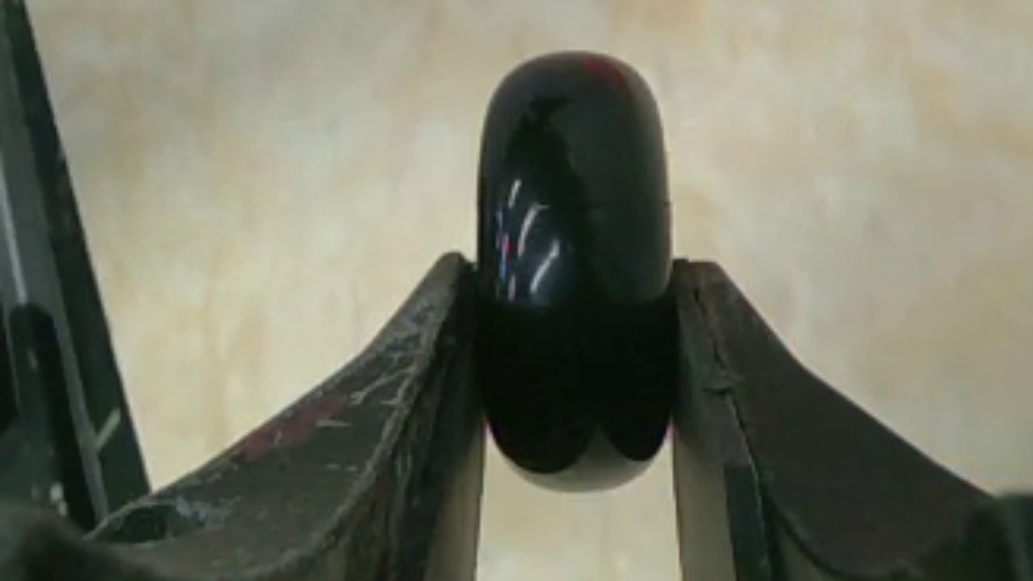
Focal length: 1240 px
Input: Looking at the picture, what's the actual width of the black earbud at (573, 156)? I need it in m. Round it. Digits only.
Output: 0.02
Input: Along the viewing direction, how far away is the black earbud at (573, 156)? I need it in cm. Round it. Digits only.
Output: 13
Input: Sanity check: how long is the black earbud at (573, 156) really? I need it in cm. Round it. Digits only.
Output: 5
